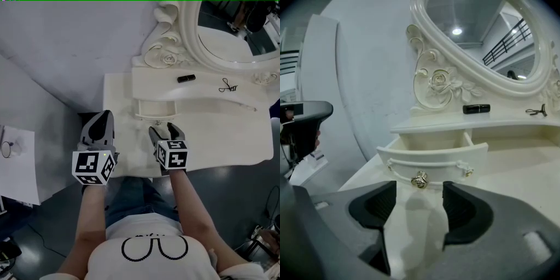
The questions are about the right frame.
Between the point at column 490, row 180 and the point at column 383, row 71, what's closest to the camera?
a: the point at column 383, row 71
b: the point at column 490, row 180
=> b
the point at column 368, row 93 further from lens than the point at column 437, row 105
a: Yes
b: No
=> a
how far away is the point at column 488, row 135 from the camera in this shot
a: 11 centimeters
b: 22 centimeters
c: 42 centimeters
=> b
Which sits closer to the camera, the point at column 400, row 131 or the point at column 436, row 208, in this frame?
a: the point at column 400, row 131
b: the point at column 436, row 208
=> b
